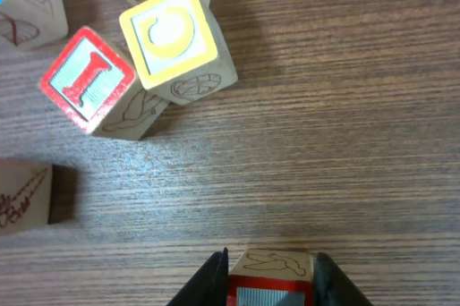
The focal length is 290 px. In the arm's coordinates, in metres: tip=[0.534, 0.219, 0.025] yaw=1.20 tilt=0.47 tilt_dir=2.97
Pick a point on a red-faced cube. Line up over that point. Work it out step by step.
Red-faced cube: pixel (89, 81)
Where the gripper would land: (270, 266)
Gap right in the picture ≈ -0.065 m
Gap up in the picture ≈ 0.063 m
Picture right, in the arm's axes = (cos(yaw), sin(yaw)) = (cos(1.20), sin(1.20)) = (0.362, 0.932)
Picture up, in the arm's axes = (-sin(yaw), cos(yaw)) = (-0.932, 0.362)
Move = gap right · picture right + gap up · picture up = -0.065 · (0.362, 0.932) + 0.063 · (-0.932, 0.362) = (-0.082, -0.038) m
New position = tip + move = (0.534, 0.219) + (-0.082, -0.038) = (0.452, 0.181) m
Distance to move = √((-0.082)² + (-0.038)²) = 0.090 m
Already lined up (within 0.02 m)? 0.090 ≥ 0.02, so no
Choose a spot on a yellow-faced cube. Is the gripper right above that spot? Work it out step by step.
Yellow-faced cube: pixel (171, 29)
Where the gripper would land: (270, 266)
Gap right in the picture ≈ -0.035 m
Gap up in the picture ≈ 0.080 m
Picture right, in the arm's axes = (cos(yaw), sin(yaw)) = (cos(1.20), sin(1.20)) = (0.362, 0.932)
Picture up, in the arm's axes = (-sin(yaw), cos(yaw)) = (-0.932, 0.362)
Move = gap right · picture right + gap up · picture up = -0.035 · (0.362, 0.932) + 0.080 · (-0.932, 0.362) = (-0.087, -0.004) m
New position = tip + move = (0.534, 0.219) + (-0.087, -0.004) = (0.447, 0.215) m
Distance to move = √((-0.087)² + (-0.004)²) = 0.087 m
Lined up (within 0.02 m)? 0.087 ≥ 0.02, so no
